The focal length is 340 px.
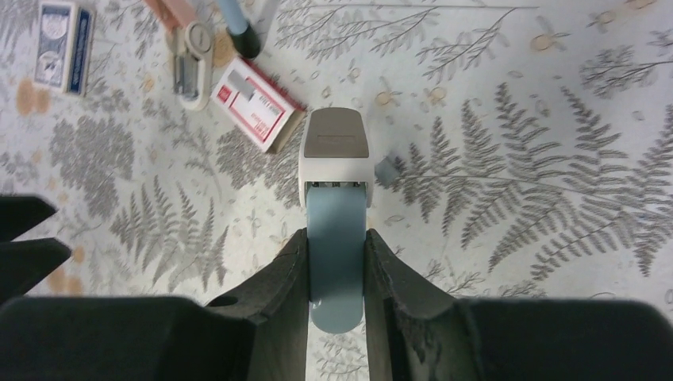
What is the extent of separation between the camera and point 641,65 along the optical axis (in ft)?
0.520

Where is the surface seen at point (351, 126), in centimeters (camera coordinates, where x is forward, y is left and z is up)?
(14.1, -0.5, 2.8)

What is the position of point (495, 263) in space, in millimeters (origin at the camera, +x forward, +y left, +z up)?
(187, -85, -38)

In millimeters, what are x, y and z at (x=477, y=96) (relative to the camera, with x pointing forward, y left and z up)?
(190, -77, 55)

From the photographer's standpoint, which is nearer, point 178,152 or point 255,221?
point 255,221

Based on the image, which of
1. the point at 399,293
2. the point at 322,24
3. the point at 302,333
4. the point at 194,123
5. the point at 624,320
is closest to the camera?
the point at 624,320

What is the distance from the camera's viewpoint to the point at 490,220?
18.8cm

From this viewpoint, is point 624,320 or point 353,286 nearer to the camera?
point 624,320

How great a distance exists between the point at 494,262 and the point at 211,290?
0.216 metres

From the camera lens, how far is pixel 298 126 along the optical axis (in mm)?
242

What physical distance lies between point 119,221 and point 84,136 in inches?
4.14

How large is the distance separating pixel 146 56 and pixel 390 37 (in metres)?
0.235

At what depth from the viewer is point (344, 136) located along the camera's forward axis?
0.133m

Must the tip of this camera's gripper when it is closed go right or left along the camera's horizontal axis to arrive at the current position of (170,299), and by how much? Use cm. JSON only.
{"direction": "left", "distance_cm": 1.6}

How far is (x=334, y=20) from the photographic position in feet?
0.749

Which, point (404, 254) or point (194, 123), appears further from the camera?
point (194, 123)

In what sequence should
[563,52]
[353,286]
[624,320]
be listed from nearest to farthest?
[624,320]
[353,286]
[563,52]

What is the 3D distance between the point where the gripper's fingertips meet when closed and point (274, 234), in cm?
11.3

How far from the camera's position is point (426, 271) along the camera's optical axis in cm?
20.4

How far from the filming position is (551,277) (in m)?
0.176

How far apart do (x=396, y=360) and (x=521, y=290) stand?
0.154 meters

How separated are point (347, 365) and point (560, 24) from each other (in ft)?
0.768

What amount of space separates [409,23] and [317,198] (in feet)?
0.469

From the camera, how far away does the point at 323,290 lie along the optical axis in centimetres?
13.3

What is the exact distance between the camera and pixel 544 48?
0.576 feet

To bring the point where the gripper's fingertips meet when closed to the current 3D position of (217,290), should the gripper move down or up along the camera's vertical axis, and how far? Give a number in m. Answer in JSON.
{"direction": "down", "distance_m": 0.059}

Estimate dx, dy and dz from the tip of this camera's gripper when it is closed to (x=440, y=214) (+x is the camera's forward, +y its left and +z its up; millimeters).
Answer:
(51, -60, 6)
